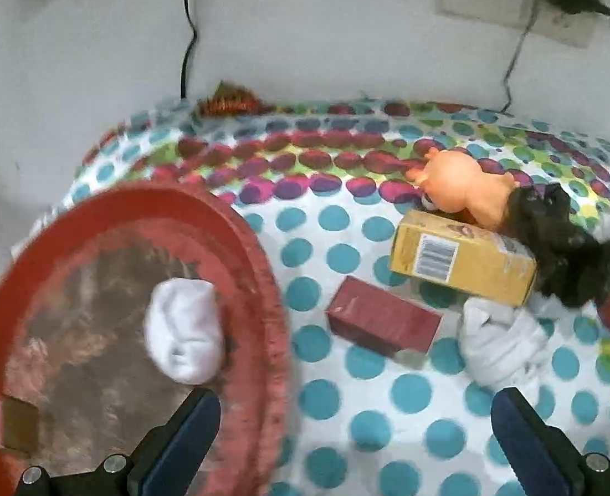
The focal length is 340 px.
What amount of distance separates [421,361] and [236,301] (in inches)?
5.06

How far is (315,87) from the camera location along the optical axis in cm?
36.4

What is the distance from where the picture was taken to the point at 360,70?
0.337 m

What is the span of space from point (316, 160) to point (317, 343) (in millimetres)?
172

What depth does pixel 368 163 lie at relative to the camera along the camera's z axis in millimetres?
297

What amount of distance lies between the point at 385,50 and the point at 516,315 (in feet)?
0.957

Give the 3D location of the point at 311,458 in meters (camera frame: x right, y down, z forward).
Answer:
(0.000, 0.116, 0.165)

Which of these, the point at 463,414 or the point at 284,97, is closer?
the point at 463,414

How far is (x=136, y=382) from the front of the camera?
205 millimetres

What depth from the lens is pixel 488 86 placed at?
0.315 m

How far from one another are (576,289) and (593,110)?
12.68 inches

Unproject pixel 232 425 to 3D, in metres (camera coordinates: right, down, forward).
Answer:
(-0.046, 0.103, 0.181)

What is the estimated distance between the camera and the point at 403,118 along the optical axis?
335 millimetres

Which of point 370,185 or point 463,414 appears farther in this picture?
point 370,185

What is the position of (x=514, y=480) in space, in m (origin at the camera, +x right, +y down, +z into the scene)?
(0.117, 0.131, 0.134)

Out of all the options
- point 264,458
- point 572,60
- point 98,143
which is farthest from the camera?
point 98,143

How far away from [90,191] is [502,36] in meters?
0.459

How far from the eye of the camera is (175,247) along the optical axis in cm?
26.9

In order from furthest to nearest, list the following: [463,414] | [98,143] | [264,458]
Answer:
[98,143] → [463,414] → [264,458]

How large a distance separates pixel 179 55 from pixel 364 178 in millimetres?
272

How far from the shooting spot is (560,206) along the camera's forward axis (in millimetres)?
178

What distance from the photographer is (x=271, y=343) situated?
0.171 m
